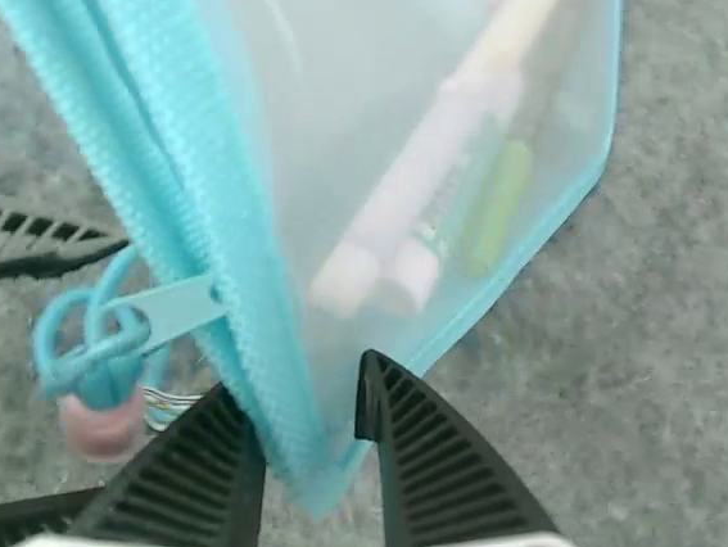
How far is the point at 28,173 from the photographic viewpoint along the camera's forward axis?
0.218m

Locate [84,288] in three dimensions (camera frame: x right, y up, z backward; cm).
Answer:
(-10.5, -0.6, -21.8)

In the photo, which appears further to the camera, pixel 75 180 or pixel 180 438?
pixel 75 180

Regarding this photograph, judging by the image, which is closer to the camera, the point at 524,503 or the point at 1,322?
the point at 524,503

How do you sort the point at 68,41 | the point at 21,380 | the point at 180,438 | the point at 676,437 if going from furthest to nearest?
the point at 676,437 > the point at 21,380 > the point at 180,438 > the point at 68,41

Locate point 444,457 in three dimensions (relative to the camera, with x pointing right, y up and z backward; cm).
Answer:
(1.4, -3.1, -9.7)

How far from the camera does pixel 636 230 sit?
0.800 ft

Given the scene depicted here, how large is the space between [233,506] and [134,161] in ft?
0.179

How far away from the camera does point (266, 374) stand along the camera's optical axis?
0.110m

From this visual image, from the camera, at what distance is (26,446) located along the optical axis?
21.4 centimetres

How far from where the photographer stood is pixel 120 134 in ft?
0.278

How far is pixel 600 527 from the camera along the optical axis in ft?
0.772

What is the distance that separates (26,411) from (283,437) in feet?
0.486

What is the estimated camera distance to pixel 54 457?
21.5cm

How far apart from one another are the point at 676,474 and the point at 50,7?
0.265 meters

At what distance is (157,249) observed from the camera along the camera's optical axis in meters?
0.094

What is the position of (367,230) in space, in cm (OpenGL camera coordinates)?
(0.1, 1.4, -18.3)

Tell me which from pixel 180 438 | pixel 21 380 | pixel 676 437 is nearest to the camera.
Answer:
pixel 180 438

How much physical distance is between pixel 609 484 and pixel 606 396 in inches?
1.42

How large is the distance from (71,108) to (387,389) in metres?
0.076

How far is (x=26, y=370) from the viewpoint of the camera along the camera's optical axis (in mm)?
215

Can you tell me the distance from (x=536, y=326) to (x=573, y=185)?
6.0 centimetres
